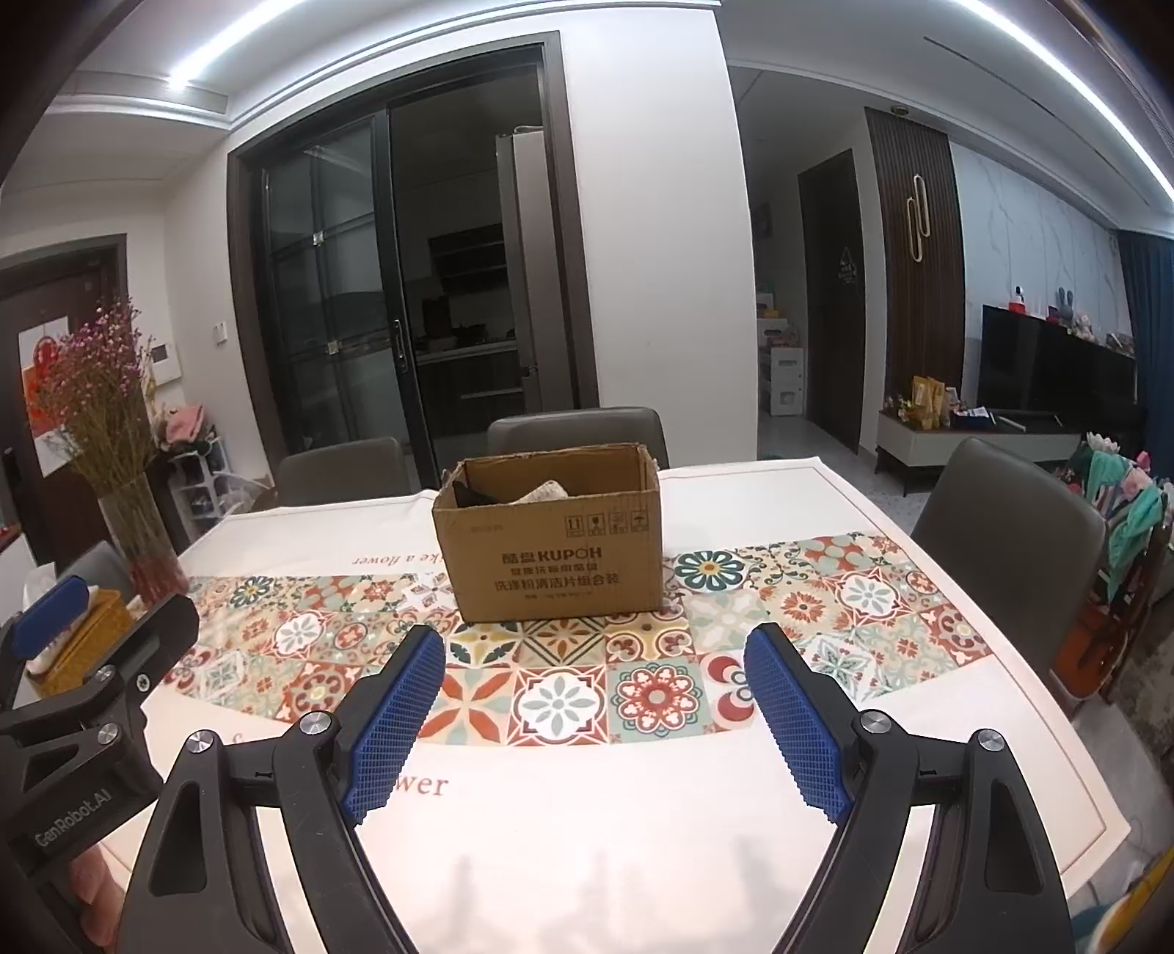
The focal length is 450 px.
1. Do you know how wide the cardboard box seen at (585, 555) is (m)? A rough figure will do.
Around 0.23m across.
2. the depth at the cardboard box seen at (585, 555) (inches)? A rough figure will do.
It's 18in away.
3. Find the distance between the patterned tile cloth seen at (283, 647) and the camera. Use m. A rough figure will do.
0.47m or so.
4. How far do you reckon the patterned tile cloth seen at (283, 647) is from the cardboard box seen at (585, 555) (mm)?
roughly 423mm
